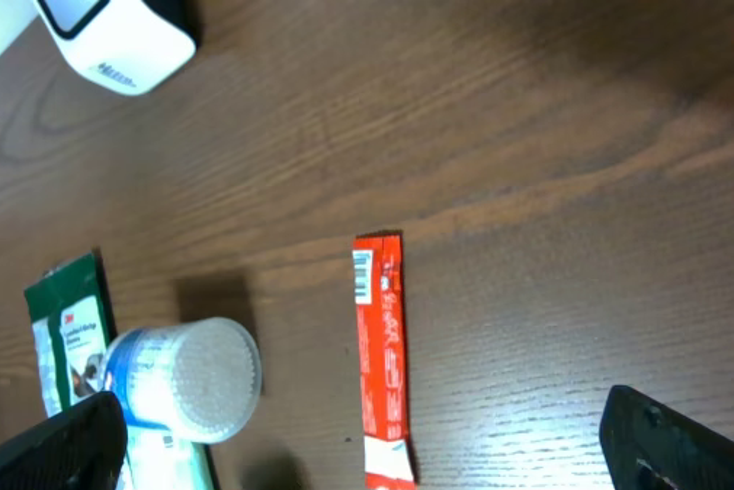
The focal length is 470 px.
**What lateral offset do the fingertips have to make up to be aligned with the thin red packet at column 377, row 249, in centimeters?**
1.2 cm to the right

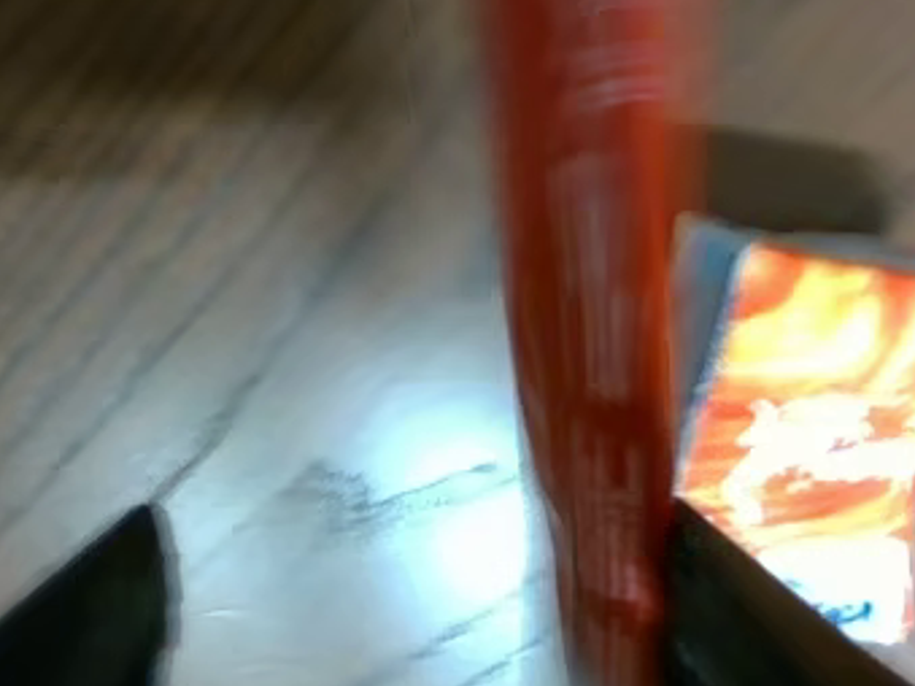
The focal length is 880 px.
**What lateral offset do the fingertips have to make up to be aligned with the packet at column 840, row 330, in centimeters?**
7.3 cm to the right

